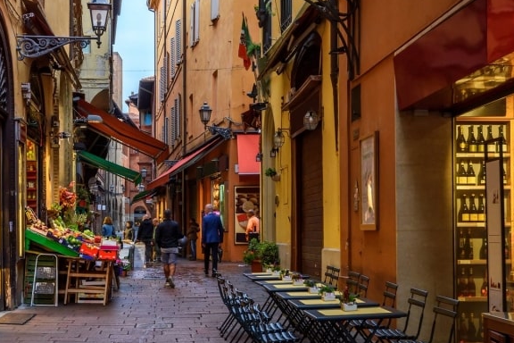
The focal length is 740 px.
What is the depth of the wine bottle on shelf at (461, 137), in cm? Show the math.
Edges: (458, 126), (462, 152)
True span ≈ 28.6 cm
Span in the image = √((462 - 458)² + (152 - 126)²) = 26 px
Distance from the camera = focal length · true span / span in the image = 740 · 28.6 / 26 = 814.0 cm
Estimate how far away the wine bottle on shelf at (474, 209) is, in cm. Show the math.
Edges: (474, 194), (474, 221)
True span ≈ 29.7 cm
Span in the image = 221 - 194 = 27 px
Distance from the camera = focal length · true span / span in the image = 740 · 29.7 / 27 = 814.0 cm
